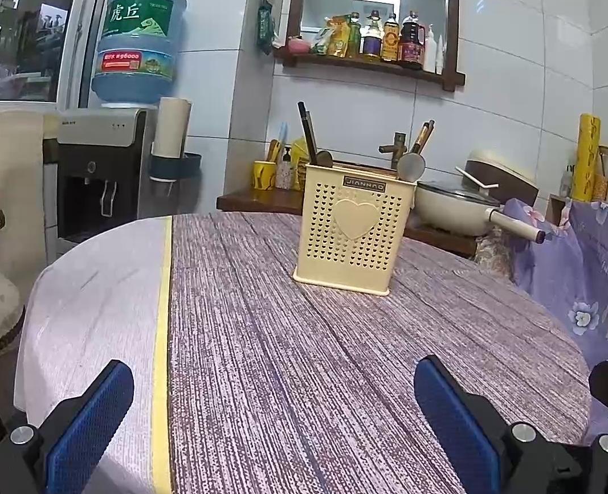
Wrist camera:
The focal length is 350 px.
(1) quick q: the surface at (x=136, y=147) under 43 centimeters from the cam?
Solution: No.
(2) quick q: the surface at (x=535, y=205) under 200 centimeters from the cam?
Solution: Yes.
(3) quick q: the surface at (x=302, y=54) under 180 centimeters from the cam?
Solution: Yes.
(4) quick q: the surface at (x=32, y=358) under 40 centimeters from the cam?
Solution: Yes.
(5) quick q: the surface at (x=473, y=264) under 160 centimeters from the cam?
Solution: Yes.
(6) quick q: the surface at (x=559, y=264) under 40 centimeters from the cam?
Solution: No.
